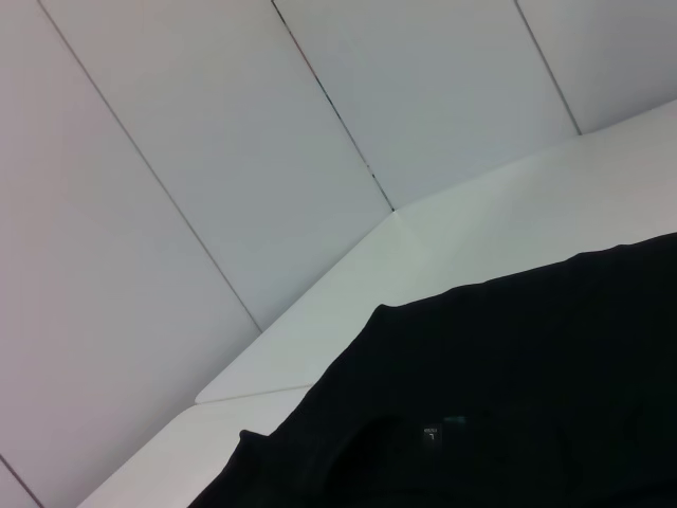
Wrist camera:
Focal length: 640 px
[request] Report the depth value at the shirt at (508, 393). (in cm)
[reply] 46.6 cm
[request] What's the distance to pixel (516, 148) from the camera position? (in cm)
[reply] 108.1 cm
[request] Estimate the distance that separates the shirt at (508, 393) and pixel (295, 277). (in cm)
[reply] 69.9 cm
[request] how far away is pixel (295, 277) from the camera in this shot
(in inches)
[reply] 44.5 in
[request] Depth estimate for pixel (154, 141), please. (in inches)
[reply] 39.9 in
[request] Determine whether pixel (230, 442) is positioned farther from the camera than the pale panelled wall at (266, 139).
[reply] no
